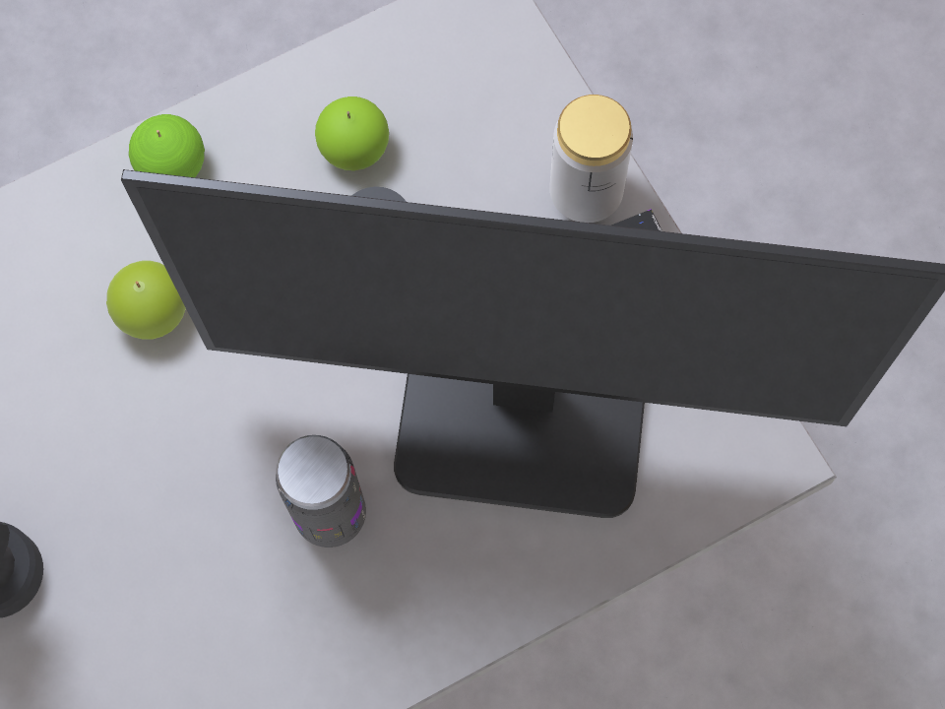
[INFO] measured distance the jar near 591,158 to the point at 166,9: 1.24 meters
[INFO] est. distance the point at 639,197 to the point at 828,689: 0.87 meters
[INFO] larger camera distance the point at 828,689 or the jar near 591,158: the point at 828,689
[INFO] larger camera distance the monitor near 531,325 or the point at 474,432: the point at 474,432
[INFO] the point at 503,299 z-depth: 1.19 meters
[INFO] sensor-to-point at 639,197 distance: 1.55 meters
